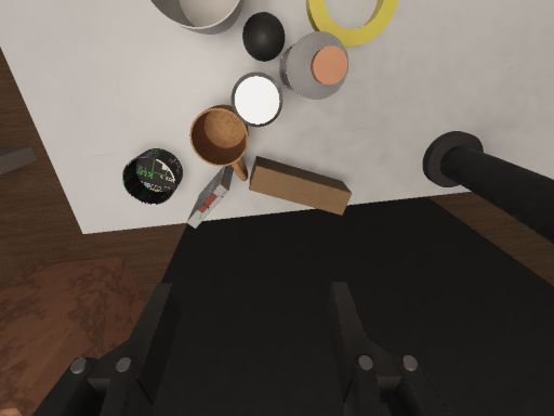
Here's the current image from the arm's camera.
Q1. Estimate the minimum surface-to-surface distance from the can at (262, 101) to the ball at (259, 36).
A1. 14 mm.

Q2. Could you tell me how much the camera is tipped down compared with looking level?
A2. 65 deg.

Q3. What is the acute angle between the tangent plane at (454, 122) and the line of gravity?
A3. 90 deg.

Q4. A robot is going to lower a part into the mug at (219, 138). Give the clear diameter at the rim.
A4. 67 mm.

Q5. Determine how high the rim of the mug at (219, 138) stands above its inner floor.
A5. 77 mm.

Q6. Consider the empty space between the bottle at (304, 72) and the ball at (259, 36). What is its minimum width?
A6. 5 mm.

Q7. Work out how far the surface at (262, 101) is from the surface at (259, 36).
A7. 104 mm.

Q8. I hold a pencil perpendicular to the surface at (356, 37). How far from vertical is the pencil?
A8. 0 deg.

